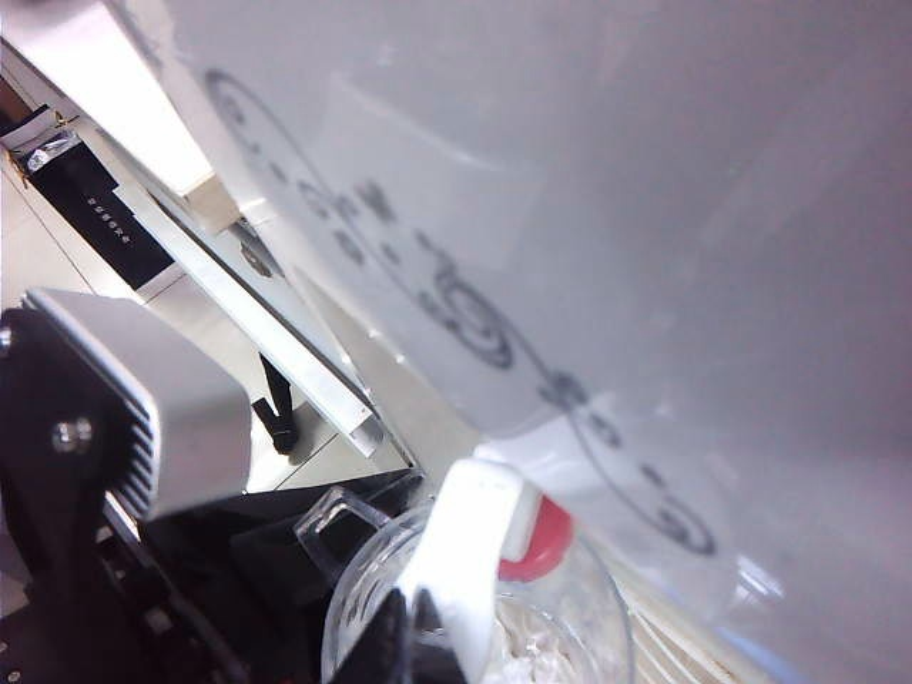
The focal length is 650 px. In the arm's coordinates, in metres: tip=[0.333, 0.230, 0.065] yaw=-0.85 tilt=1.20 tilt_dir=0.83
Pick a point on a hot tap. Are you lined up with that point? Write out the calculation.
Hot tap: at (540, 539)
Where the gripper would land if lowered vertically: (408, 596)
Offset right in the image ≈ 0.016 m
Offset up in the image ≈ 0.018 m
Image right, in the arm's axes = (cos(yaw), sin(yaw)) = (cos(-0.85), sin(-0.85)) = (0.660, -0.751)
Image up, in the arm's axes = (-sin(yaw), cos(yaw)) = (0.751, 0.660)
Move = offset right × image right + offset up × image up = 0.016 × (0.660, -0.751) + 0.018 × (0.751, 0.660) = (0.024, 0.000) m
Target = tip + move = (0.333, 0.230) + (0.024, 0.000) = (0.357, 0.230) m
Length of the move = √(0.024² + 0.000²) = 0.024 m
Lined up (within 0.02 m)? 0.024 ≥ 0.02, so no
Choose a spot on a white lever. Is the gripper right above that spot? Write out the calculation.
White lever: at (463, 547)
Where the gripper would land if lowered vertically: (408, 596)
Offset right in the image ≈ 0.008 m
Offset up in the image ≈ 0.008 m
Image right, in the arm's axes = (cos(yaw), sin(yaw)) = (cos(-0.85), sin(-0.85)) = (0.660, -0.751)
Image up, in the arm's axes = (-sin(yaw), cos(yaw)) = (0.751, 0.660)
Move = offset right × image right + offset up × image up = 0.008 × (0.660, -0.751) + 0.008 × (0.751, 0.660) = (0.011, -0.001) m
Target = tip + move = (0.333, 0.230) + (0.011, -0.001) = (0.344, 0.229) m
Length of the move = √(0.011² + (-0.001)²) = 0.011 m
Lined up (within 0.02 m)? 0.011 < 0.02, so yes
